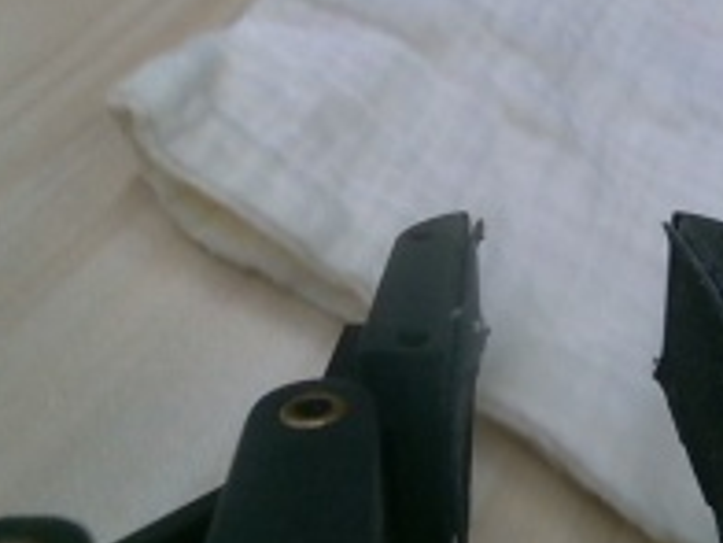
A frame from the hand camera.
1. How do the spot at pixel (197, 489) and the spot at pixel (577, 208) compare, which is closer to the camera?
The spot at pixel (197, 489).
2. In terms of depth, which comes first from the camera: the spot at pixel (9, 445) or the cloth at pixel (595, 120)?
The spot at pixel (9, 445).
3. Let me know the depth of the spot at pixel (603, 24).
Around 203 millimetres.
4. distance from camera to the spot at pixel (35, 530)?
Around 63 millimetres.
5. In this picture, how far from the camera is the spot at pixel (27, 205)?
Around 158 millimetres.
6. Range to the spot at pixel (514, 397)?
Around 148 millimetres.
